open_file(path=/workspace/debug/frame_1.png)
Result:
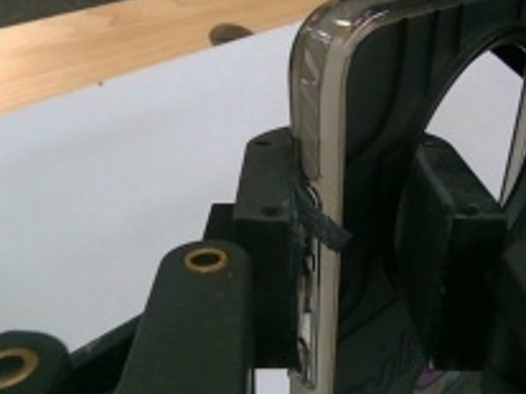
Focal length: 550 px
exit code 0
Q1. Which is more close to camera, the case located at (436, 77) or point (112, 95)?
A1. The case located at (436, 77).

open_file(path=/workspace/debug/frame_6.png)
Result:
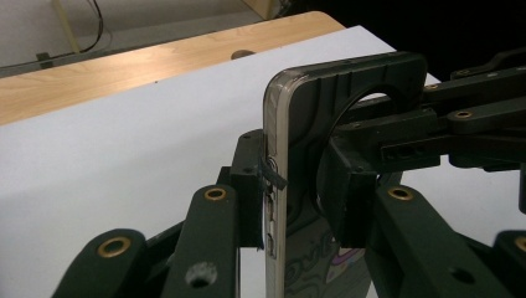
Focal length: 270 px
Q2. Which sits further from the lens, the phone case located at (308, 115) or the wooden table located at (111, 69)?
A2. The wooden table.

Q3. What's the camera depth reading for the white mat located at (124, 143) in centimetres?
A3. Roughly 27.2 cm.

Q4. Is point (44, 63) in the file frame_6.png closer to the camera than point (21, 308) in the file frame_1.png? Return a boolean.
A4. False

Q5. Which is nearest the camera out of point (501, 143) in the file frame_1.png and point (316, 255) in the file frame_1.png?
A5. Point (316, 255) in the file frame_1.png.

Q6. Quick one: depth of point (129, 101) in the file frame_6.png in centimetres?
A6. Roughly 30.6 cm.

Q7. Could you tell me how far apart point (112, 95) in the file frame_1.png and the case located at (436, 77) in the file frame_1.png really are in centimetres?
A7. Roughly 35.6 cm.

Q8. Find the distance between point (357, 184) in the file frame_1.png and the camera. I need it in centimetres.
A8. Roughly 8.4 cm.

